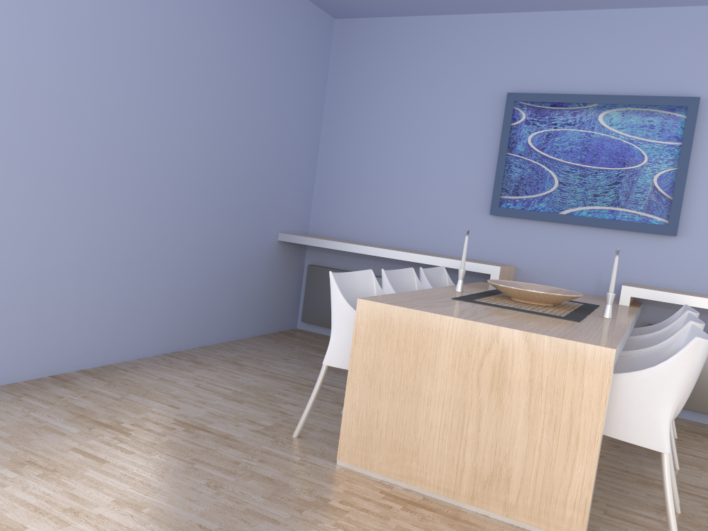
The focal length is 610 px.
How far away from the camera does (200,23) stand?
387 centimetres

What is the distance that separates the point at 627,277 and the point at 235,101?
2.97m

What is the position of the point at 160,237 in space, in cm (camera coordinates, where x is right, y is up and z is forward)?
(-121, 18, 384)

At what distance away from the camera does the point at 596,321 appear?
2.79 meters

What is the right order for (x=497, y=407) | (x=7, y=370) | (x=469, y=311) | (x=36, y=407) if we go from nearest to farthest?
(x=497, y=407), (x=469, y=311), (x=36, y=407), (x=7, y=370)

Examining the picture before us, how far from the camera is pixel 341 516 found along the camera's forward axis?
2.17 metres

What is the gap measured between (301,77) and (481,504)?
3667 millimetres

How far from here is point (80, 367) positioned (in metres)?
3.45

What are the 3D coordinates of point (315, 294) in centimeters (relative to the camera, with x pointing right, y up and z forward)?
(-33, -25, 527)

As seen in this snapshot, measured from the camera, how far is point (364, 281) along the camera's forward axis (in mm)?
3144

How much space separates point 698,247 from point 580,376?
243cm

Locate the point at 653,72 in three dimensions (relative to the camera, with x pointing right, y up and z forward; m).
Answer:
(2.01, 1.30, 4.13)

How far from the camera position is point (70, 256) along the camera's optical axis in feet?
10.8

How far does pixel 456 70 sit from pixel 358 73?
859 mm

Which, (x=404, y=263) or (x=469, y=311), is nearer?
(x=469, y=311)

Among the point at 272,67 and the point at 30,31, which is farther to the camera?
the point at 272,67

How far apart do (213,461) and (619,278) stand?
306cm

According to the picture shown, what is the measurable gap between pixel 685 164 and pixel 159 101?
3350mm

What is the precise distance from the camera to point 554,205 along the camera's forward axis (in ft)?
14.3

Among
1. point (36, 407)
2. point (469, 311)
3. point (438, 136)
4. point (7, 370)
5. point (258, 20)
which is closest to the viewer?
point (469, 311)

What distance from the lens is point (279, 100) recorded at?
15.5 feet

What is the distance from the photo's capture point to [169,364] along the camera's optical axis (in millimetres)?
3804

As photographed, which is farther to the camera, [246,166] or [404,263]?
[404,263]
